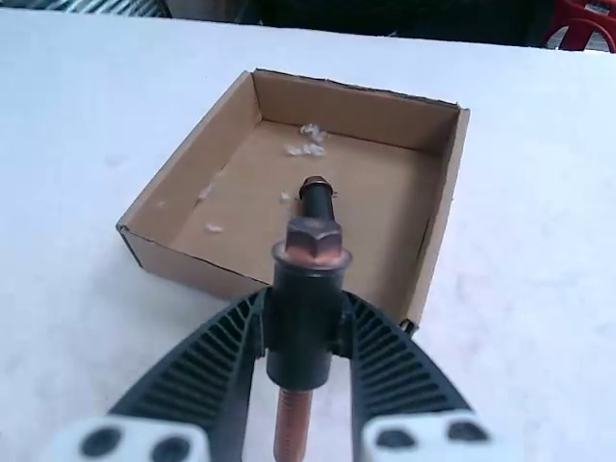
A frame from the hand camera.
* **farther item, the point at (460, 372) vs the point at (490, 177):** the point at (490, 177)
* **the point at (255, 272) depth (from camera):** 25 centimeters
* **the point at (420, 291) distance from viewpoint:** 19 centimeters
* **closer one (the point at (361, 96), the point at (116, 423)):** the point at (116, 423)
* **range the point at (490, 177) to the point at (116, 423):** 28 centimeters
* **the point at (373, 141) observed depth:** 32 centimeters
